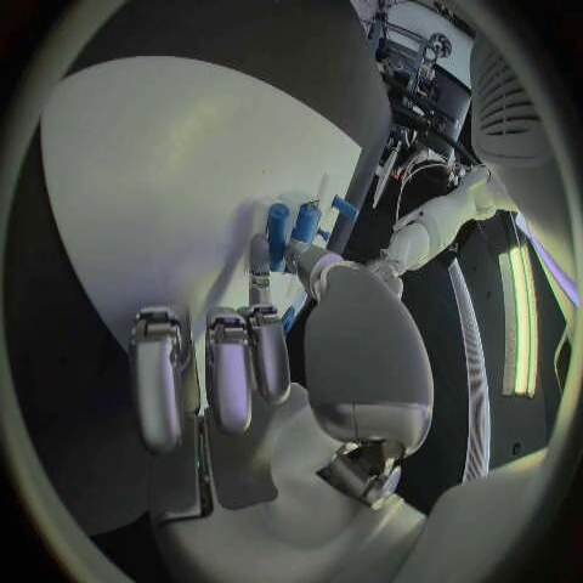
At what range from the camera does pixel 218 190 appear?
0.277 feet

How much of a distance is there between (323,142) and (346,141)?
7.7 centimetres

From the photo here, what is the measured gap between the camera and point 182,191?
0.067 m

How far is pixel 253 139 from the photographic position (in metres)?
0.085

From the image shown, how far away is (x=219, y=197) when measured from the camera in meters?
0.088

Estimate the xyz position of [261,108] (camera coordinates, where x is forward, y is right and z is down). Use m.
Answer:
(0.076, -0.016, -0.090)

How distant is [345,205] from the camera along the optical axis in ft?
0.764

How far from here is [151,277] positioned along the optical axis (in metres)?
0.071

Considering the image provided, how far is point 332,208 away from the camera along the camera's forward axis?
26.5 centimetres

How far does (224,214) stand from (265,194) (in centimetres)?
3.9

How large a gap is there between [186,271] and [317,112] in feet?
0.511

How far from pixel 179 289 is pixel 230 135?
82 millimetres

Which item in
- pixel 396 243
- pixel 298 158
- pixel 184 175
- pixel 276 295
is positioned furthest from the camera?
pixel 396 243

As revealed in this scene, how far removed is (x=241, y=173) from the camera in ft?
0.301

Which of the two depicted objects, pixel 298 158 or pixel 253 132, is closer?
pixel 253 132

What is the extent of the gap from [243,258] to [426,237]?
47.1 cm

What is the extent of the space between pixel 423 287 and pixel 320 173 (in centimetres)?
195.2

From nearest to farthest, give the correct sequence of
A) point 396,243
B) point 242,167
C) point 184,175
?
point 184,175
point 242,167
point 396,243

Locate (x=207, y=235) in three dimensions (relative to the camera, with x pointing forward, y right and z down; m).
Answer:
(0.094, -0.051, -0.028)

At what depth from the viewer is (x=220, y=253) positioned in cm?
11.2

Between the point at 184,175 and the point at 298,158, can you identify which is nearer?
the point at 184,175

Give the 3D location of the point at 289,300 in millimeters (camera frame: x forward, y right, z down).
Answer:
(326, 5, 15)

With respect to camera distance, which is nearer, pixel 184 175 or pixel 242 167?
pixel 184 175
